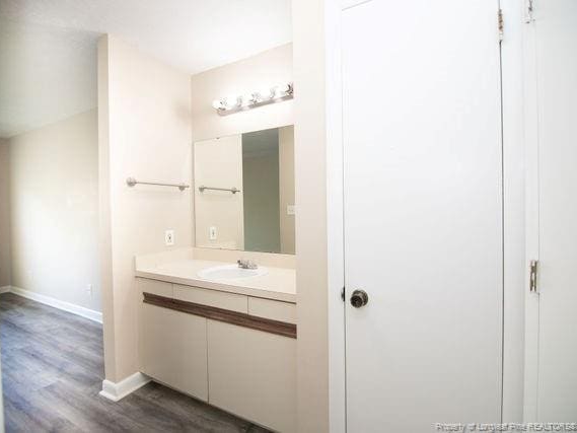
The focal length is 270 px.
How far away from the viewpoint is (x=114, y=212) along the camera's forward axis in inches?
70.9

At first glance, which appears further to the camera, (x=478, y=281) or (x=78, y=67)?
(x=78, y=67)

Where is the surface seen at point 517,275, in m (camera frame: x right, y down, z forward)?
(0.74, 0.19, 0.88)

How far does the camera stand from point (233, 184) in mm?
2244

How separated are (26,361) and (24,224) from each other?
8.56ft

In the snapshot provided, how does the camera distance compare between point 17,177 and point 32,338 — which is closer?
point 32,338

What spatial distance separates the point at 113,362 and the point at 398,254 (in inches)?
80.2

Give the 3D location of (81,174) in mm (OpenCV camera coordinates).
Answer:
(-2490, -500, 3189)

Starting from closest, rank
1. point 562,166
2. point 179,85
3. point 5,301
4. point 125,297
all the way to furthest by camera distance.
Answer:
point 562,166 → point 125,297 → point 179,85 → point 5,301

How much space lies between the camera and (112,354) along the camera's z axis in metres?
1.86

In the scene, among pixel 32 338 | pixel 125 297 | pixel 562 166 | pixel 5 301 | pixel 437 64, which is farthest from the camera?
pixel 5 301

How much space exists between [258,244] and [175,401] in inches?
47.4

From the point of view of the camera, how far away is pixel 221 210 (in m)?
2.31

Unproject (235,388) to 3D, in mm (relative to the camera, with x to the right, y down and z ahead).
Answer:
(-305, 993, 1539)

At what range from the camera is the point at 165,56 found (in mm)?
2071

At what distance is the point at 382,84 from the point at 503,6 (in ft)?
1.33

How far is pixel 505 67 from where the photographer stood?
875 millimetres

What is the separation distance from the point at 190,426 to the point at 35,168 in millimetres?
4209

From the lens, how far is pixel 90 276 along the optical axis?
3.14 meters

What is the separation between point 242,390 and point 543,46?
1.96m

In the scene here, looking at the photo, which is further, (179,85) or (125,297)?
(179,85)

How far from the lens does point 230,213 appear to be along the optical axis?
88.7 inches

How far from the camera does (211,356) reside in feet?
5.34
